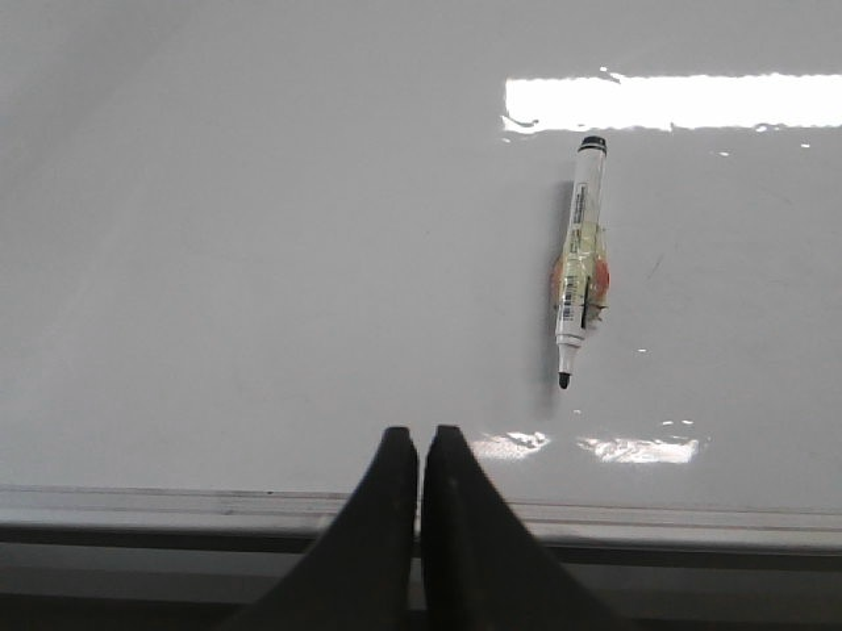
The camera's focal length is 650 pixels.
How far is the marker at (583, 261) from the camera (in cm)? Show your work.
Actual size ≈ 11.6 cm
Edges: (578, 349), (592, 137)
Size in the image = √((592 - 578)² + (349 - 137)²) = 212 px
Depth = focal length × actual size / size in the image = 650 × 11.6 / 212 = 35.6 cm
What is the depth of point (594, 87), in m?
0.39
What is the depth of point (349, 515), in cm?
8.3
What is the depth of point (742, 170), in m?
0.38
